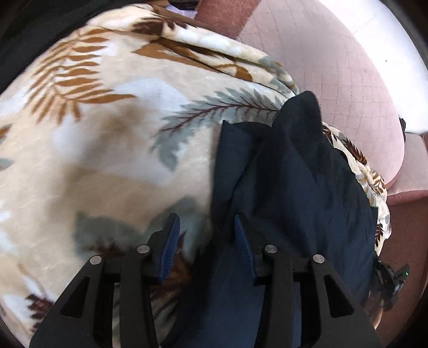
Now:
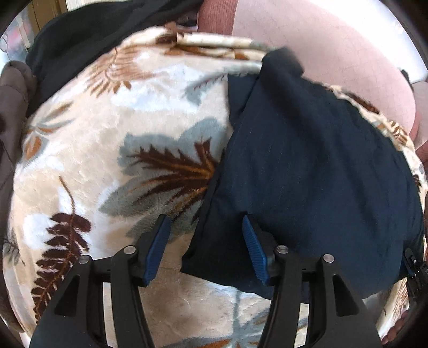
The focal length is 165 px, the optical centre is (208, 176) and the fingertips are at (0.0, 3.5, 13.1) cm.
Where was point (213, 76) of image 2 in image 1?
[200, 111]
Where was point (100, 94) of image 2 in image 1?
[42, 119]
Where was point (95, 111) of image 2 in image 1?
[35, 157]
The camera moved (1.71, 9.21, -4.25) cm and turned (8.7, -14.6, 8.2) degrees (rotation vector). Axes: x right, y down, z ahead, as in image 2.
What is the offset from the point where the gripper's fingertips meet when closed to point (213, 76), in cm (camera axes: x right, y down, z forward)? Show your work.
In image 1: (200, 111)
Lens distortion: too large to triangulate
Depth by eye ≈ 18.2 cm
Right of the camera ≈ 0.6 cm
Down from the camera ≈ -12.6 cm
Offset = (right, down, depth) − fingertips = (0.6, -12.6, 18.2) − (0.0, 3.5, 13.1) = (0.6, -16.1, 5.1) cm
Between the fingers? no
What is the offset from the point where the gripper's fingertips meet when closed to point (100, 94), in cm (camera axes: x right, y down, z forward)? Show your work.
In image 1: (42, 119)
Lens distortion: too large to triangulate
Depth by eye ≈ 15.6 cm
Right of the camera ≈ -13.6 cm
Down from the camera ≈ -10.4 cm
Offset = (right, down, depth) − fingertips = (-13.6, -10.4, 15.6) − (0.0, 3.5, 13.1) = (-13.6, -13.9, 2.5) cm
Between the fingers? no
